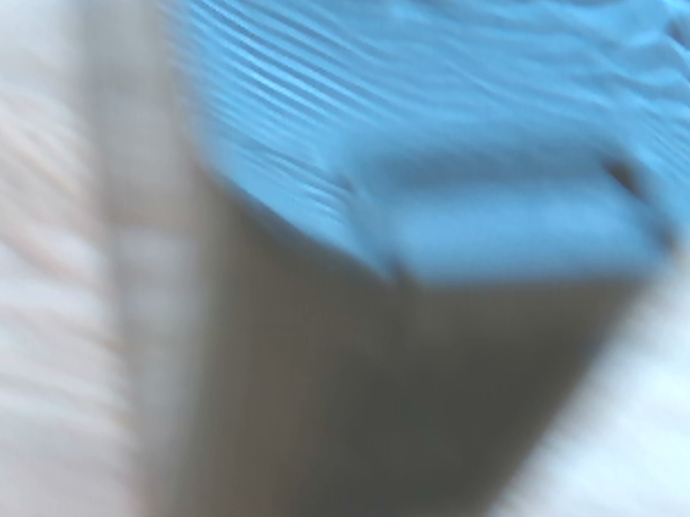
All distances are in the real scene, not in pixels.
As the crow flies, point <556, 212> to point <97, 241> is 178 millimeters.
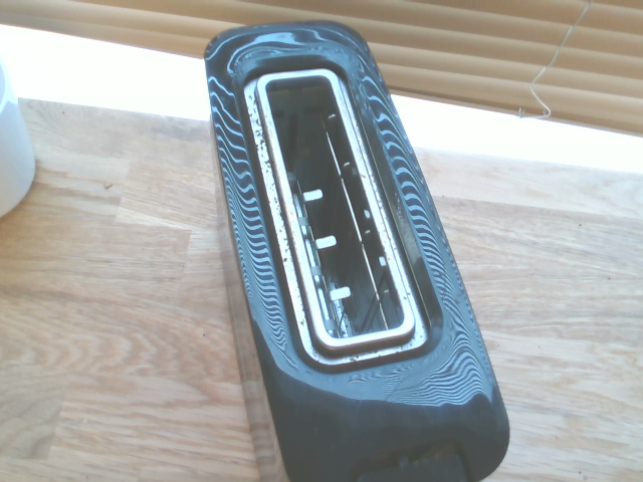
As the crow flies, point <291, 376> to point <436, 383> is 49 millimeters.
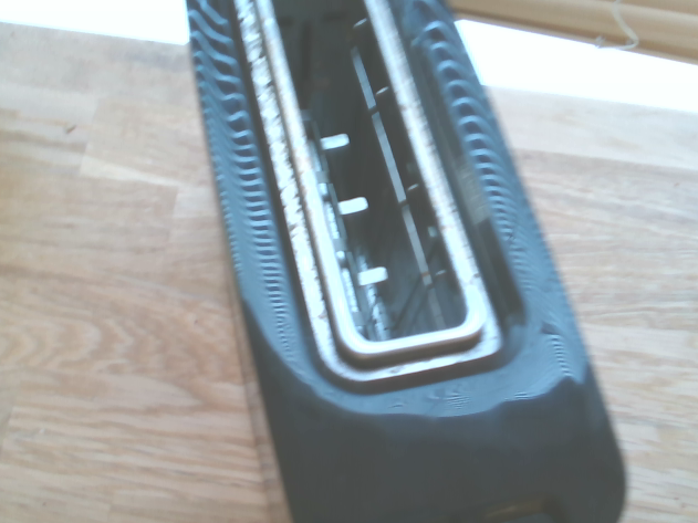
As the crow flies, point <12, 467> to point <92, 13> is 248 millimeters.
